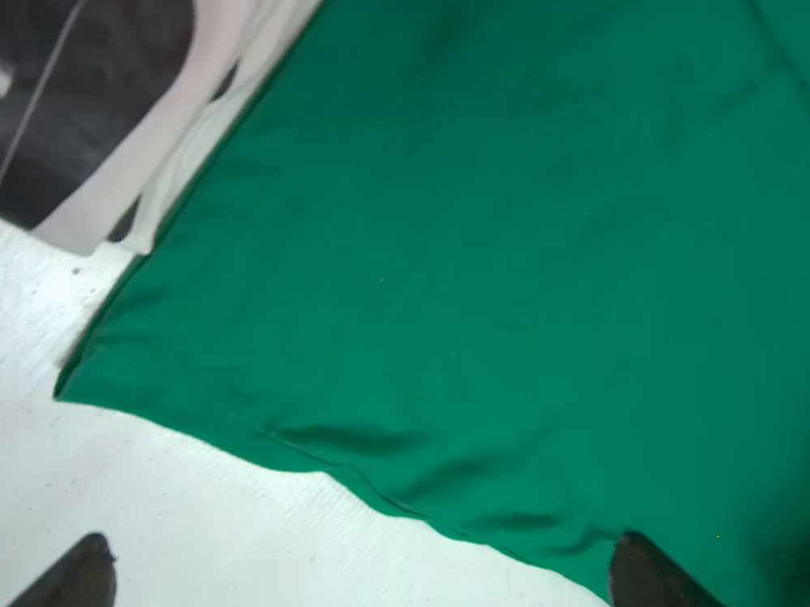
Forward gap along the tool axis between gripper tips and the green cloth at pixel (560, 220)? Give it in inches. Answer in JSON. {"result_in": 5.3}
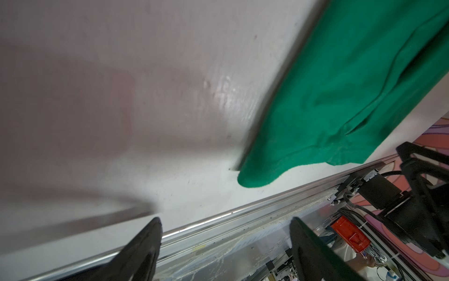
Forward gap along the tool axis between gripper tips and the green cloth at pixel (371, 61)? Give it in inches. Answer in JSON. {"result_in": 1.4}
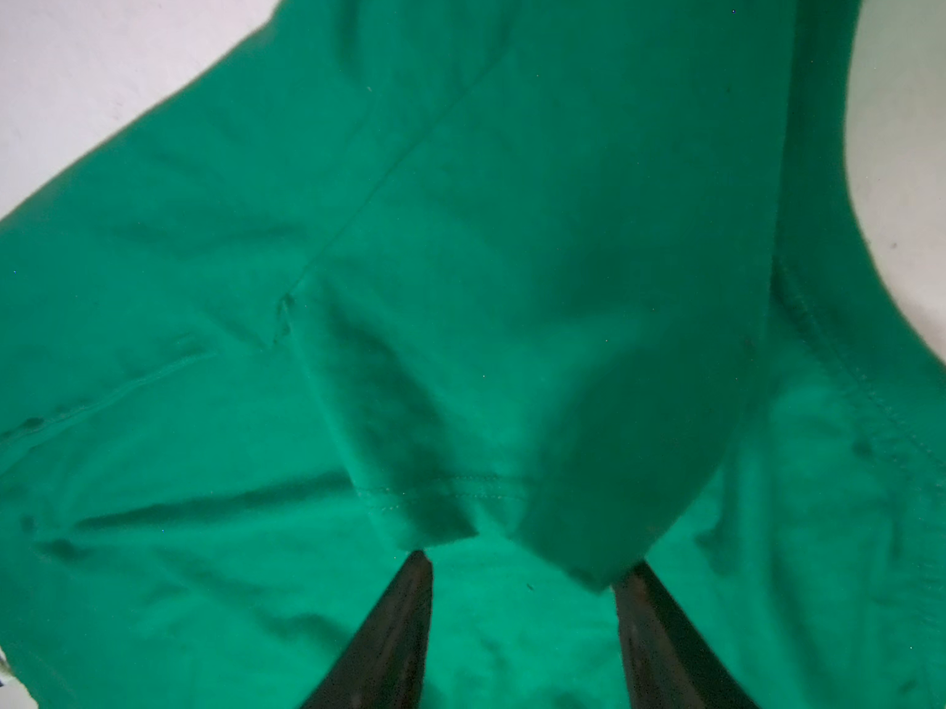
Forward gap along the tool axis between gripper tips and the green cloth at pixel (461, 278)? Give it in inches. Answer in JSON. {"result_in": 2.9}
